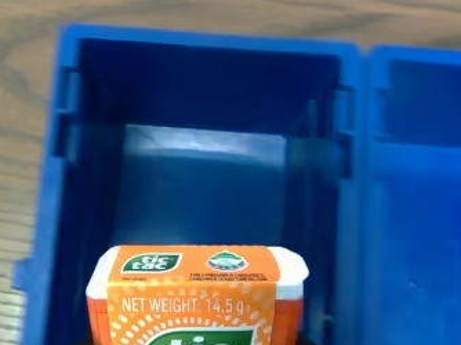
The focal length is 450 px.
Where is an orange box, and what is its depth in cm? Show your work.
Pixel: (193, 305)
Opposite edges: (95, 342), (294, 342)
Size in the image = 294 - 95 = 199 px
Physical size ≈ 3.2 cm
Distance = focal length × physical size / size in the image = 450 × 3.2 / 199 = 7.2 cm
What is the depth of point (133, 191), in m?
0.217
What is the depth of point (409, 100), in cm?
16.8
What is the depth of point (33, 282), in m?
0.135
